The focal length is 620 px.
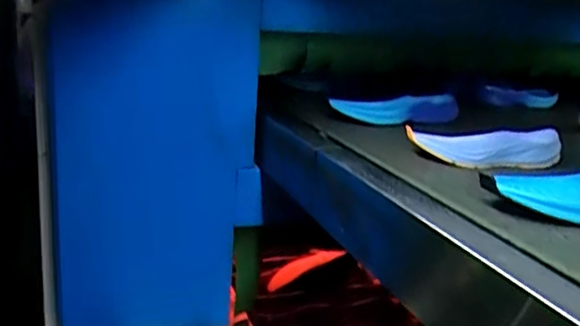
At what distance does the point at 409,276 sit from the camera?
82.6cm

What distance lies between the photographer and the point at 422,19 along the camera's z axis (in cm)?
120.2

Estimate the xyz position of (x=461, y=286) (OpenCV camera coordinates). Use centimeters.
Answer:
(23.1, 16.6, 82.6)

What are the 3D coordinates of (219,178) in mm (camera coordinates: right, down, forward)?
(-108, 24, 946)

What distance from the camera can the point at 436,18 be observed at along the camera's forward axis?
1.216m

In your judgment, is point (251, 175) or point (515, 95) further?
point (515, 95)

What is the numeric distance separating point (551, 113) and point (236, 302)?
84.0cm

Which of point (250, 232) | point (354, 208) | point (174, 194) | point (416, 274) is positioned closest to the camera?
point (354, 208)

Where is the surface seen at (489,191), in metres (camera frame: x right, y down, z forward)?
(0.210, 0.030, 0.648)

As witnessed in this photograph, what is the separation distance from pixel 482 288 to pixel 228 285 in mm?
527

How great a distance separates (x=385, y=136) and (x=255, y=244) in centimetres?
32.0

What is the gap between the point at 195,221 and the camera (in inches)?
40.46

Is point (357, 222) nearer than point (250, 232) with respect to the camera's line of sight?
Yes

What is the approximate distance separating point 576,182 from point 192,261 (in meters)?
0.673

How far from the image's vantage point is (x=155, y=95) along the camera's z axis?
66.3 centimetres

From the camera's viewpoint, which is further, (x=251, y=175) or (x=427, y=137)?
(x=251, y=175)

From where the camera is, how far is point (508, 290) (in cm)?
82.7

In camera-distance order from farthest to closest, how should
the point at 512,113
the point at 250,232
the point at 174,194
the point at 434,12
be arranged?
1. the point at 512,113
2. the point at 434,12
3. the point at 250,232
4. the point at 174,194

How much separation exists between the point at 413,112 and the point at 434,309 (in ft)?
1.163

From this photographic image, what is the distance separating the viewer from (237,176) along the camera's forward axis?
3.251 feet

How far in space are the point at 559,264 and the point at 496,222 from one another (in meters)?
0.101

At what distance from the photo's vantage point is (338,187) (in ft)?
2.404

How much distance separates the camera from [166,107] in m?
0.699
